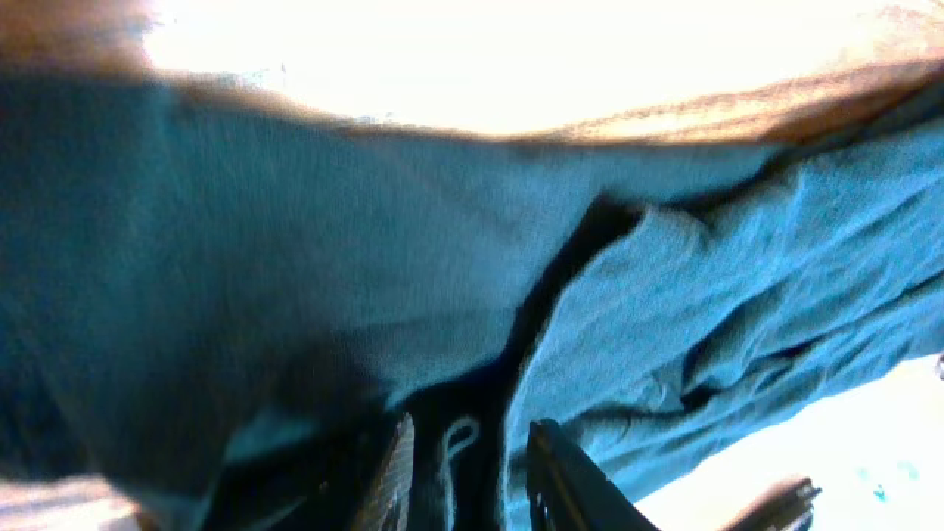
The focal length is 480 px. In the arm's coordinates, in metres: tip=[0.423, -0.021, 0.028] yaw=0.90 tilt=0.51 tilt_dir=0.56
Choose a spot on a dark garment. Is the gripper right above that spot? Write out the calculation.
Dark garment: at (280, 279)
Spot straight below the gripper: (400, 321)
Gap right in the picture ≈ -0.024 m
Gap up in the picture ≈ 0.021 m
Picture right, in the arm's axes = (cos(yaw), sin(yaw)) = (cos(0.90), sin(0.90)) = (0.622, 0.783)
Picture up, in the arm's axes = (-sin(yaw), cos(yaw)) = (-0.783, 0.622)
Move = gap right * picture right + gap up * picture up = -0.024 * (0.622, 0.783) + 0.021 * (-0.783, 0.622) = (-0.031, -0.006) m
Target = tip + move = (0.423, -0.021) + (-0.031, -0.006) = (0.392, -0.027) m
Length of the move = sqrt((-0.031)^2 + (-0.006)^2) = 0.032 m
Lined up (within 0.02 m)? 0.032 >= 0.02, so no
